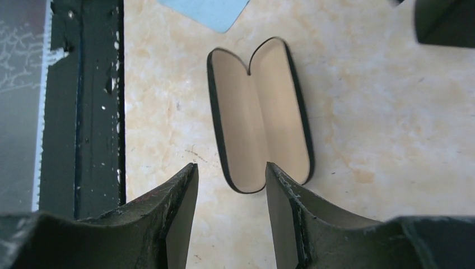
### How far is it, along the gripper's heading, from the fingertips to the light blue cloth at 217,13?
26.1 centimetres

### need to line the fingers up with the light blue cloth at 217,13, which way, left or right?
Left

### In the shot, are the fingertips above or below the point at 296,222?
Above

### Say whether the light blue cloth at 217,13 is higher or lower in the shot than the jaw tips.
Higher

